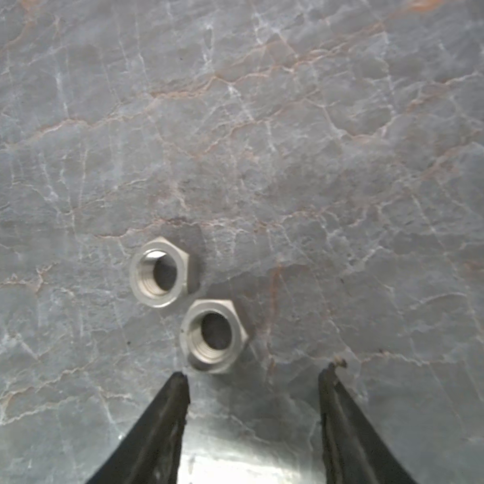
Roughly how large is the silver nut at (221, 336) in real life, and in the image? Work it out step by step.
Real size ~ 2.6 cm
Edge pixels: (180, 336), (248, 336)
Size in pixels = 248 - 180 = 68 px
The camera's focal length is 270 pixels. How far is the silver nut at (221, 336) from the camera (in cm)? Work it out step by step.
Distance = focal length * real size / size in pixels = 270 * 2.6 / 68 = 10.3 cm
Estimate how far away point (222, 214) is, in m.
0.116
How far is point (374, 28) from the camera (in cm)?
11.1
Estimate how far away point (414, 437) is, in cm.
9.3
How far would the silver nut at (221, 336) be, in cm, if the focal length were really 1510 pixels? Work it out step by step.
Distance = focal length * real size / size in pixels = 1510 * 2.6 / 68 = 57.7 cm
